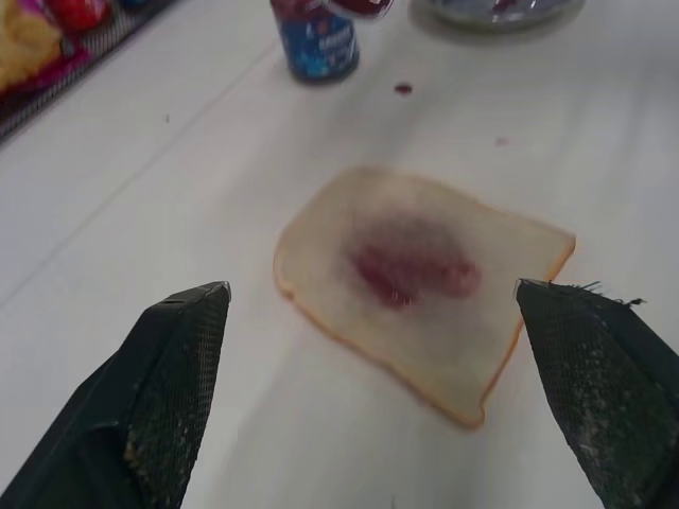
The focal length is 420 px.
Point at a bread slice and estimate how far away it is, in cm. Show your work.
Pixel: (404, 267)
Opposite edges: (298, 214), (519, 331)
Apparent size = sqrt((519 - 298)^2 + (331 - 214)^2) = 250 px
Physical size ≈ 13.0 cm
Distance from the camera = focal length * physical size / apparent size = 420 * 13.0 / 250 = 21.8 cm
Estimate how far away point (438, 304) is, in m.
0.195
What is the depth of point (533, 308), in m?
0.095
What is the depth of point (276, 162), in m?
0.286
